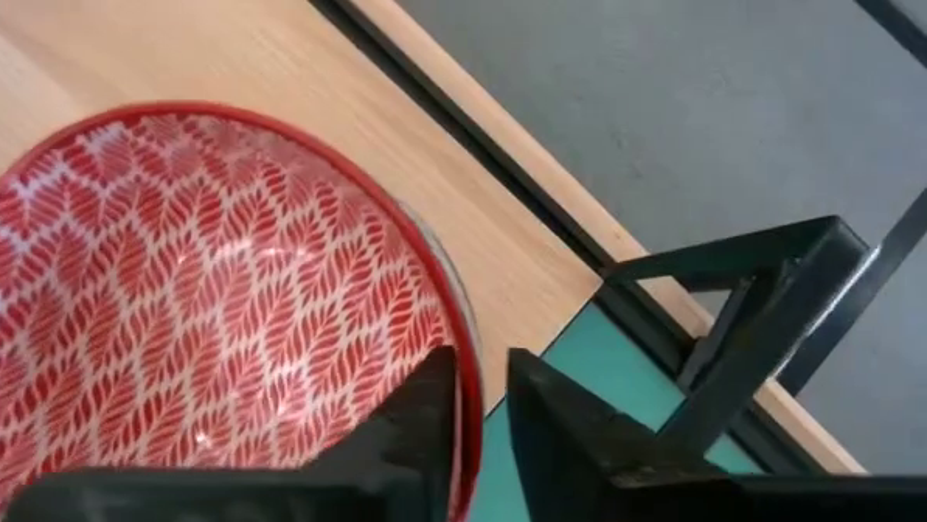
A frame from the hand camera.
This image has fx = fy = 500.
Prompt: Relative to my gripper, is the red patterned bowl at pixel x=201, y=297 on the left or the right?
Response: I'd say left.

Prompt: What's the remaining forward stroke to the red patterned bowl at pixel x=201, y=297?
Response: Roughly 0.6 in.

